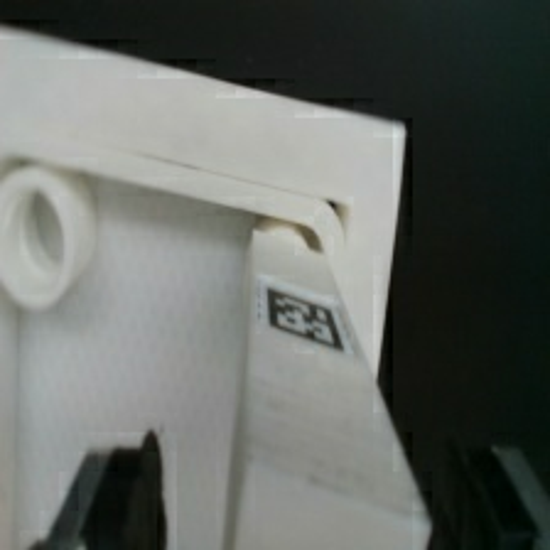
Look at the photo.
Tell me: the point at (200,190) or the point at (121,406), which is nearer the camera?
the point at (200,190)
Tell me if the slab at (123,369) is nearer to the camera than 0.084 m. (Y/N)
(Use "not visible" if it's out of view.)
N
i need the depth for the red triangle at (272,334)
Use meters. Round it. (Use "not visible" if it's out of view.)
not visible
